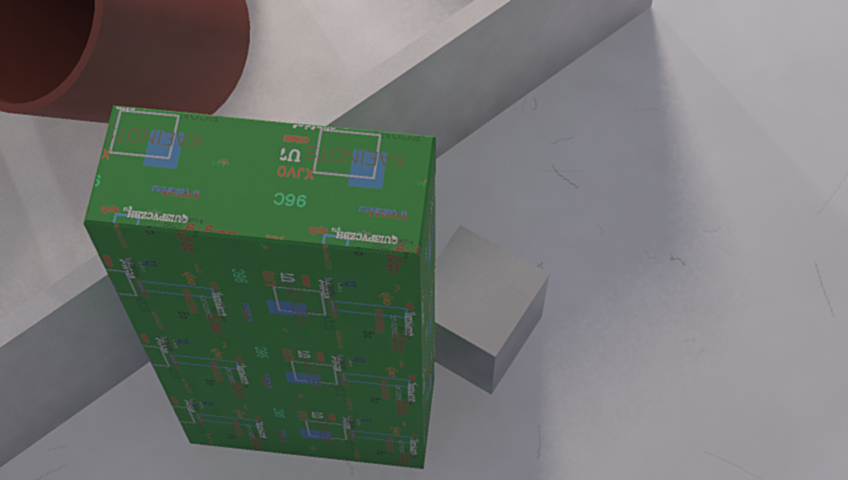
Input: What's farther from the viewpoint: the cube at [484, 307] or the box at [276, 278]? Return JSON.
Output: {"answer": "cube"}
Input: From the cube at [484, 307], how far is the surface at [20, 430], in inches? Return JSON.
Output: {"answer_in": 6.6}
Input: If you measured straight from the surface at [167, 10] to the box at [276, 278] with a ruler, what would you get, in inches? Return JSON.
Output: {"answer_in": 5.2}
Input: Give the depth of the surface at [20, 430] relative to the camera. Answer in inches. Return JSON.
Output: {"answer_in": 19.0}
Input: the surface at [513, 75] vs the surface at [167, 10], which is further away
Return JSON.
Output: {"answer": "surface at [513, 75]"}
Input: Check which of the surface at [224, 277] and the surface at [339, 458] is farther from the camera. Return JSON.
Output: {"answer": "surface at [339, 458]"}
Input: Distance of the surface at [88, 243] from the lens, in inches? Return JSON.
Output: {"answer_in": 20.9}
